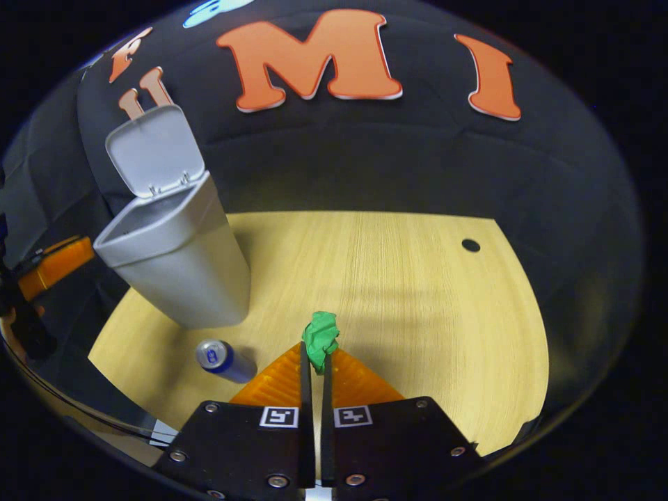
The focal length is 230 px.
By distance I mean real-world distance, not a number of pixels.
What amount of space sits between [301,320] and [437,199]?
1.509ft

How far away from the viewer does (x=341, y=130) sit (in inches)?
16.49

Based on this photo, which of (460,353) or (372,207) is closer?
(460,353)

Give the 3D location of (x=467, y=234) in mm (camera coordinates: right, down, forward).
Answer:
(349, -49, 504)

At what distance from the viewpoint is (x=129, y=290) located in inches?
18.78

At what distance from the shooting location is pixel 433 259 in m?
0.461

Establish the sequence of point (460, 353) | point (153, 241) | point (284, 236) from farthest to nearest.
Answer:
point (284, 236) > point (460, 353) > point (153, 241)

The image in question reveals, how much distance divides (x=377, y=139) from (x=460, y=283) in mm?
381

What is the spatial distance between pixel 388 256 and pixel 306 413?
0.440 meters

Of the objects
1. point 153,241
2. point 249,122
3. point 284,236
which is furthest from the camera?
point 284,236

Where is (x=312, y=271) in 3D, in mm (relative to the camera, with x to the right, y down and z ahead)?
(-45, 51, 471)

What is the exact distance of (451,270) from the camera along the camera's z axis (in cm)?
43.1

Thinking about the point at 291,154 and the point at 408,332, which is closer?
the point at 408,332

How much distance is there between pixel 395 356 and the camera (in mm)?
313

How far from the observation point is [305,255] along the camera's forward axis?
512 millimetres

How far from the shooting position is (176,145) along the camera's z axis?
0.952 ft

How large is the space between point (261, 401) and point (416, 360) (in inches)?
12.14

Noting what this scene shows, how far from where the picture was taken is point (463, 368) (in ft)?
0.888

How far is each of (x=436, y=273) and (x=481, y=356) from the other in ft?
0.704

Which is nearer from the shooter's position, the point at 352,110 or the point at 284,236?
the point at 352,110

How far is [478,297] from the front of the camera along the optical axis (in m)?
0.369

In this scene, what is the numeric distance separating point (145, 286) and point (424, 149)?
616mm

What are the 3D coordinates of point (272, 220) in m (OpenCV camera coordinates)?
(-0.181, -0.103, 0.641)
